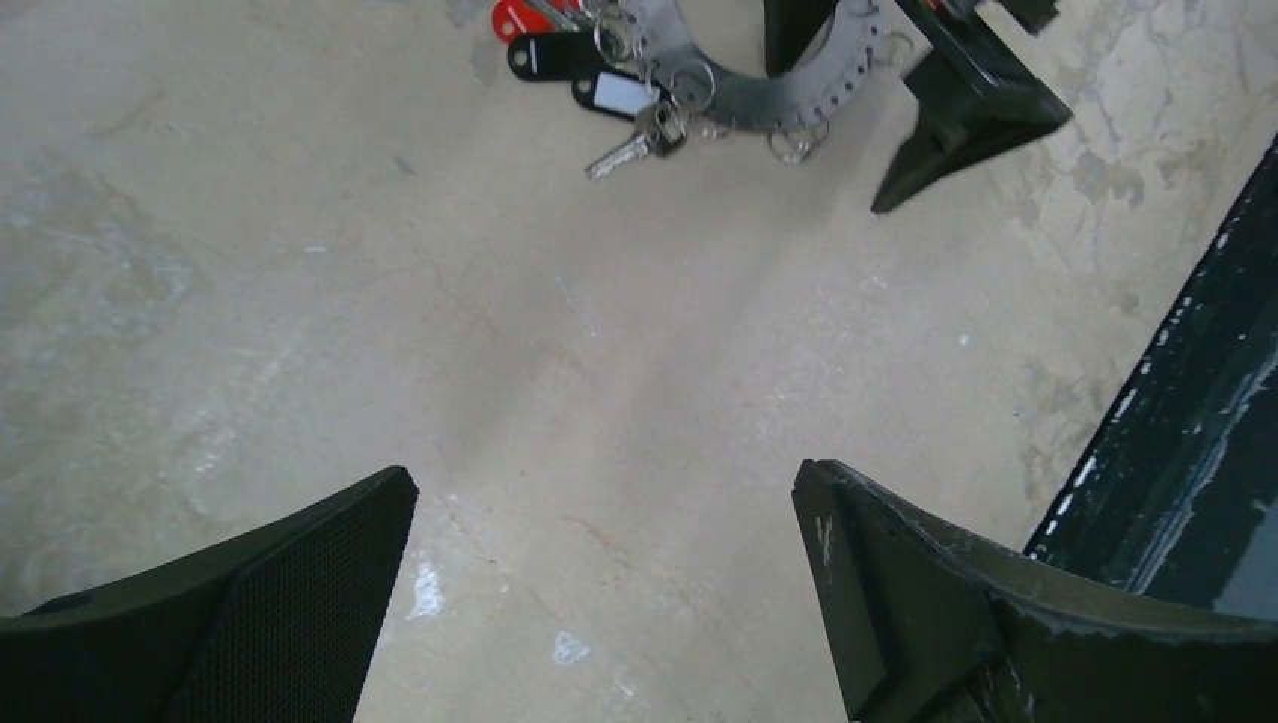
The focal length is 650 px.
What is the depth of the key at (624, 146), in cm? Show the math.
True size: about 4.9 cm
Edge pixels: (588, 165), (678, 120)
Size in the image = sqrt((678 - 588)^2 + (165 - 120)^2) = 101 px
Distance from the camera = focal length * true size / size in the image = 650 * 4.9 / 101 = 31.5 cm
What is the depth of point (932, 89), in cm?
18.5
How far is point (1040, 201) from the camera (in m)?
0.35
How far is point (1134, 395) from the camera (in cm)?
35.7
